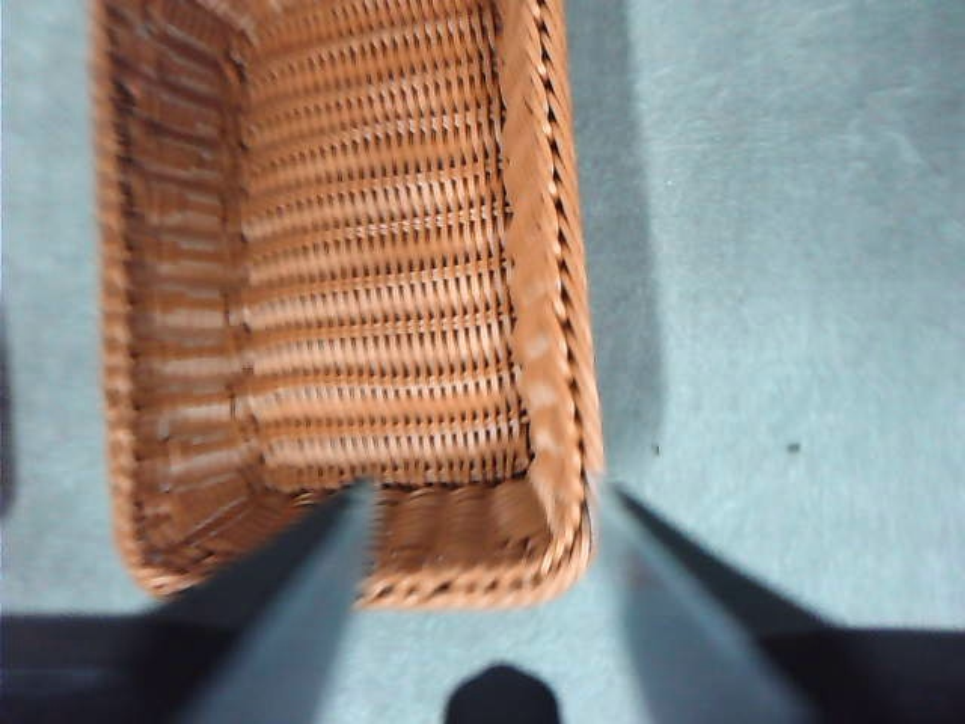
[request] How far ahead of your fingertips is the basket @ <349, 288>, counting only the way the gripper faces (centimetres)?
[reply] 18.0
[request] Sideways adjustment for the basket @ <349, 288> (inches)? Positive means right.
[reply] -2.5
